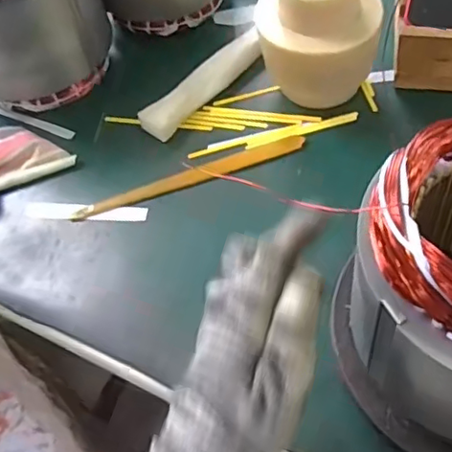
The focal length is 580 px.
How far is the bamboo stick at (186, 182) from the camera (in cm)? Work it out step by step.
Edges: (72, 216), (305, 140)
Actual size: about 22.0 cm
Apparent size = sqrt((305 - 72)^2 + (216 - 140)^2) = 245 px
Depth = focal length * actual size / apparent size = 580 * 22.0 / 245 = 52.1 cm
